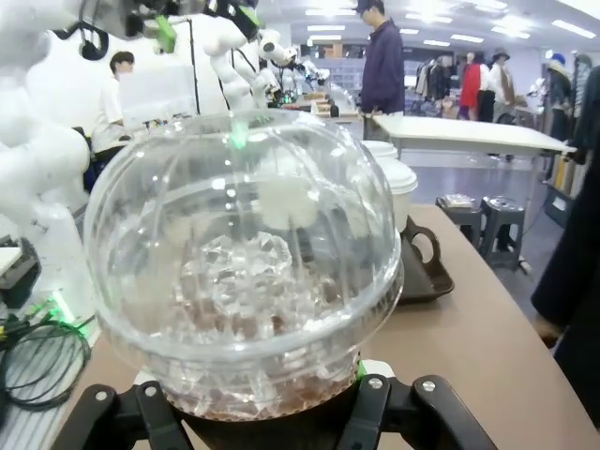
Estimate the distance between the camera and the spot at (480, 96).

about 4.30 metres

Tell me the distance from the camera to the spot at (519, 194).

about 3.05 metres

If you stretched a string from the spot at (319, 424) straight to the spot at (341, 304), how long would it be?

about 0.04 metres

